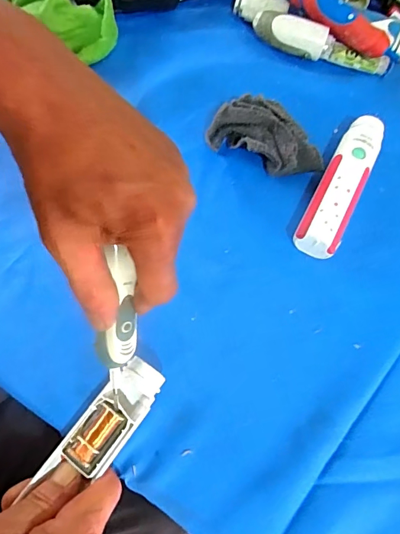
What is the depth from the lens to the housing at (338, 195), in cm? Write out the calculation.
Edge pixels: (377, 117), (308, 255)
True size across the line of sight ≈ 13.7 cm
Apparent size = √((377 - 308)² + (255 - 117)²) = 154 px
Focal length ≈ 410 px
Depth = focal length · true size / apparent size = 410 · 13.7 / 154 = 36.5 cm
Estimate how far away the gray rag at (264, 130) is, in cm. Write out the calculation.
Edge pixels: (212, 118), (324, 167)
True size across the line of sight ≈ 11.0 cm
Apparent size = √((324 - 212)² + (167 - 118)²) = 122 px
Depth = focal length · true size / apparent size = 410 · 11.0 / 122 = 37.0 cm
